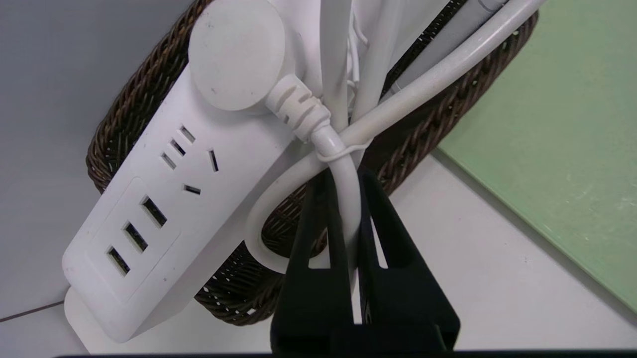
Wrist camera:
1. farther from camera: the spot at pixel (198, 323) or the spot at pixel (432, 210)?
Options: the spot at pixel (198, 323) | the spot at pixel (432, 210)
the spot at pixel (198, 323)
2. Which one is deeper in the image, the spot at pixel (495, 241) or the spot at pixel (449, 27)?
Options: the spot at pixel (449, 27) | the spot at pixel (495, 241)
the spot at pixel (495, 241)
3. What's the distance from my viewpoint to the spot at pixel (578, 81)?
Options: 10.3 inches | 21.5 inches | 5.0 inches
10.3 inches
